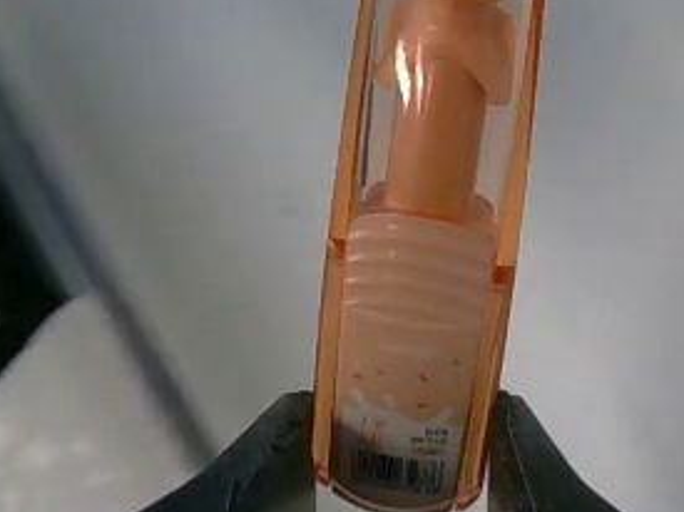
Operator: Find the distance between pixel (650, 475) and the camera. I need it in centimeters.
Robot: 25.5 cm
Operator: What's the range from the camera to pixel (640, 438) (centimeters)?
Robot: 25.7 cm
Operator: Please tell me the depth of pixel (279, 339) as seen from the camera. I need it in centimeters.
Robot: 33.2 cm
Operator: From the camera's point of view, is pixel (555, 105) or pixel (282, 182) farther away?
Robot: Pixel (282, 182)
